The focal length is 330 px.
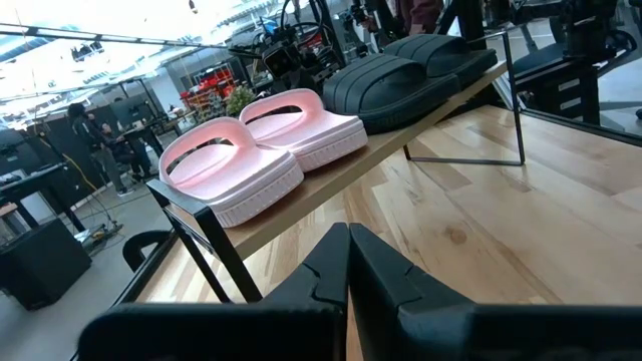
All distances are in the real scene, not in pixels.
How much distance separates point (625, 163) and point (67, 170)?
4.731 m

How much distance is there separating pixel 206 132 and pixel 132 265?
46.7 centimetres

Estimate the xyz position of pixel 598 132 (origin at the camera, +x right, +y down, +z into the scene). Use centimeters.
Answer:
(38.9, -7.1, 45.4)

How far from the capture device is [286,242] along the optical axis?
0.506 metres

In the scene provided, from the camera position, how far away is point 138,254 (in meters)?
0.643

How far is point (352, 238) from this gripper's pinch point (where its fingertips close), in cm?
1.9

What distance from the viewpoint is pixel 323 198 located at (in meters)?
0.257

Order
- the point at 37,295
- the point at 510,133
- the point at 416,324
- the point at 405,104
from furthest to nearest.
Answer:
the point at 37,295, the point at 510,133, the point at 405,104, the point at 416,324

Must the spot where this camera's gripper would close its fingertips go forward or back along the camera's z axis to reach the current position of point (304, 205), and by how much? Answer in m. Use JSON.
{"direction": "forward", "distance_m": 0.137}

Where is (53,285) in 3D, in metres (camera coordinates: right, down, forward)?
(-2.354, 0.892, 2.804)

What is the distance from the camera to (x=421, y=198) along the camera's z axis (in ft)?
1.568

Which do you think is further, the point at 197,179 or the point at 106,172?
the point at 106,172

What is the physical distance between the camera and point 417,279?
6.7cm

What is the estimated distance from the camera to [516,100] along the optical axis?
1.516 feet

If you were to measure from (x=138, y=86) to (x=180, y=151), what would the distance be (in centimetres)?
482.7

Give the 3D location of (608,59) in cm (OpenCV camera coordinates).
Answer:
(64.7, -28.0, 72.9)

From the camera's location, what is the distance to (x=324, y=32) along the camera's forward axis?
580 mm

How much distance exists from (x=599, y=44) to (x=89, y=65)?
197.96 inches

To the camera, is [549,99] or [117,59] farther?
[117,59]

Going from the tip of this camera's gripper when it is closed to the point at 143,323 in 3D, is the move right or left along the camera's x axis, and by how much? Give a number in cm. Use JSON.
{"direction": "left", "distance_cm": 2.9}

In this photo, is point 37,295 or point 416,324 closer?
point 416,324

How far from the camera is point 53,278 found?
2.827m

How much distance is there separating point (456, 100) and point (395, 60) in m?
0.076

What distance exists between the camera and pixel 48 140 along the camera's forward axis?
3.668 metres

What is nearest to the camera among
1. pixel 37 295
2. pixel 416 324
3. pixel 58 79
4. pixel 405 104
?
pixel 416 324

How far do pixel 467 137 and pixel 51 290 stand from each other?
353.8 centimetres

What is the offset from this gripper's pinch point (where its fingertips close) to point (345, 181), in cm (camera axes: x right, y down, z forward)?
(0.8, -2.1, 16.0)
